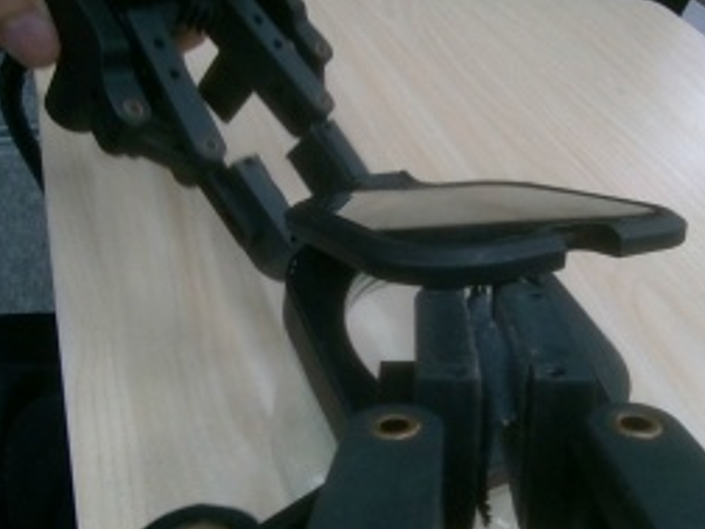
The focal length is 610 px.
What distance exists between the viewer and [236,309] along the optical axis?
0.247 metres

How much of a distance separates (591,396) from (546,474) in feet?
0.039

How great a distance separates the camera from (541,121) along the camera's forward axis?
383 mm

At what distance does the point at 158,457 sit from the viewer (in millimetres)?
199

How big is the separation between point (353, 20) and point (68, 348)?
304mm

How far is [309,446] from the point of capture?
0.209 meters

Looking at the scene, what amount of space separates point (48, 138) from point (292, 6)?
144mm

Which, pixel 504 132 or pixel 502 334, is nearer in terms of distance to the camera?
pixel 502 334

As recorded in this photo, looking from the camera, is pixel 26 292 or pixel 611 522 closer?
pixel 611 522

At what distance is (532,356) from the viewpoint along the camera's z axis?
7.8cm

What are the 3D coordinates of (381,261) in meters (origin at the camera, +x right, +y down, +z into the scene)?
(0.005, 0.000, 0.102)

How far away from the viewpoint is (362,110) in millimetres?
355

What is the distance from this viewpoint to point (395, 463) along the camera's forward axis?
2.52 inches

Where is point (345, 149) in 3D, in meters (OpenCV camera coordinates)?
(-0.002, -0.039, 0.212)

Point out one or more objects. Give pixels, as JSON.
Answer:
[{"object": "lid", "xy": [474, 214]}]

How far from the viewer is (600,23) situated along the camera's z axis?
0.515m

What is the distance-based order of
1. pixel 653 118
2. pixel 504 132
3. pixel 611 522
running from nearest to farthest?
pixel 611 522 → pixel 504 132 → pixel 653 118

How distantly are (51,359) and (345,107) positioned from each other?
232 mm
